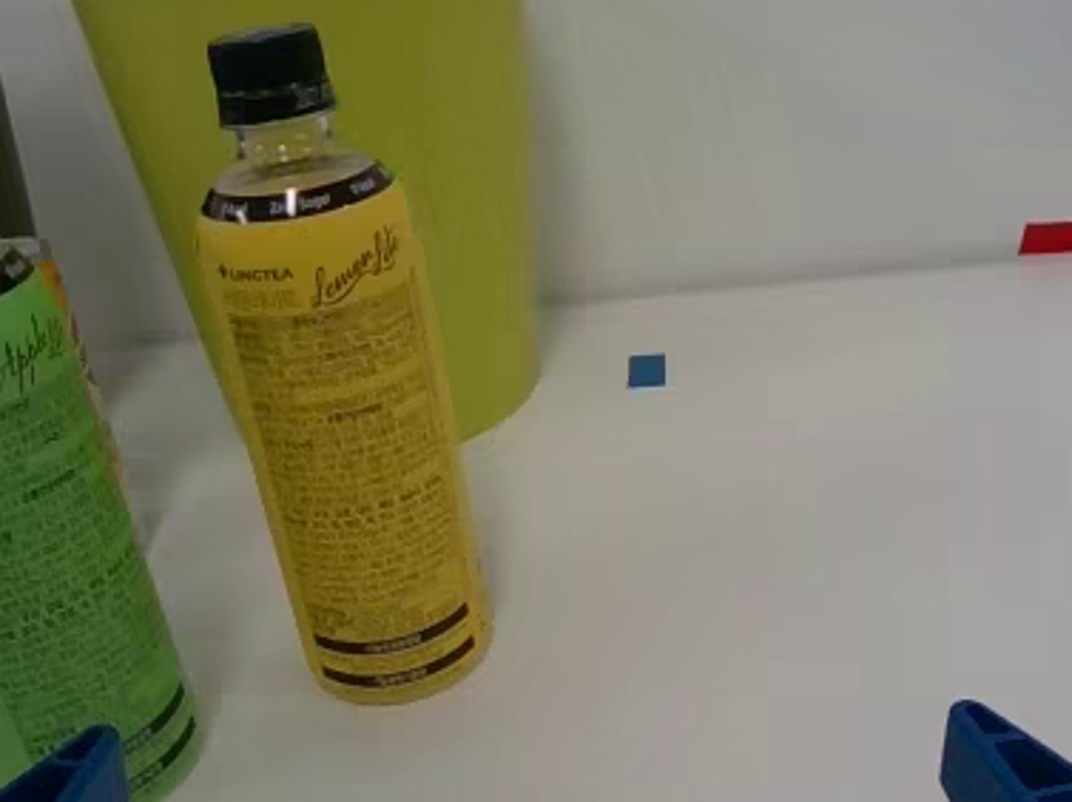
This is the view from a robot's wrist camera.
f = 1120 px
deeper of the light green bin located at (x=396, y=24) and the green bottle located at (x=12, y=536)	The light green bin
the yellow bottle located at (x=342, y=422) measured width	5.9 cm
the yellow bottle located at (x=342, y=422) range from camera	31.4 cm
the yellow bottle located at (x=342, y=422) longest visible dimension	20.6 cm
